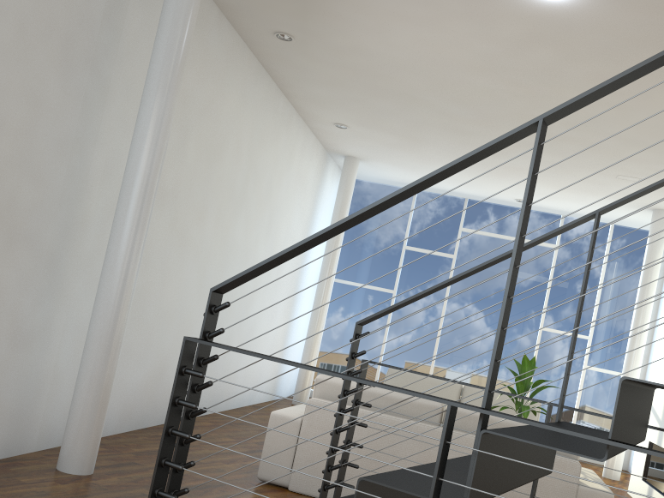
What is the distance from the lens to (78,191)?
3.28 meters

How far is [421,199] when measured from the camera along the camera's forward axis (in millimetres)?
8161

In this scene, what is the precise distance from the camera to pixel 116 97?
344cm

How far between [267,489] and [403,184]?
5.03 metres

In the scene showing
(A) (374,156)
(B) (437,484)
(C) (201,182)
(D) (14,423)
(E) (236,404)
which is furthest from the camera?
(A) (374,156)

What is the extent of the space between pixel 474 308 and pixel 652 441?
2.76m

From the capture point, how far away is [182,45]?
3.25 metres

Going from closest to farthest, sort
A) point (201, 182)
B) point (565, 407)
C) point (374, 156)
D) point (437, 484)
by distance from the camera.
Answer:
1. point (437, 484)
2. point (565, 407)
3. point (201, 182)
4. point (374, 156)

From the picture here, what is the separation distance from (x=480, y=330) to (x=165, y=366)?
165 inches

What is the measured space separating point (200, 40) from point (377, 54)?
102 cm

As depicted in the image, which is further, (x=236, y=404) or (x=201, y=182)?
(x=236, y=404)

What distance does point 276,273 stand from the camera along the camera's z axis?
6386 mm

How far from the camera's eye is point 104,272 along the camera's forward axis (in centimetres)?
315

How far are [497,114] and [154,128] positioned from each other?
2665 mm

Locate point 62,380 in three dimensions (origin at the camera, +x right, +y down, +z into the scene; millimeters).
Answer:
(-1210, 589, 3412)

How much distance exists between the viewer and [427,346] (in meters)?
7.93

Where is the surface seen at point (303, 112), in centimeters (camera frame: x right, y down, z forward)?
(-22, -108, 610)

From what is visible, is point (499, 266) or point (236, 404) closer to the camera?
point (236, 404)

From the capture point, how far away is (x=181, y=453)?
6.17 feet

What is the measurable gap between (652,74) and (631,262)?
13.6 feet

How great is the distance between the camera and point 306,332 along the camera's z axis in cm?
785

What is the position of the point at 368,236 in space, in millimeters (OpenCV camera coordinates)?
(399, -137, 8208)

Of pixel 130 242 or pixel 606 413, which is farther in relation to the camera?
pixel 606 413
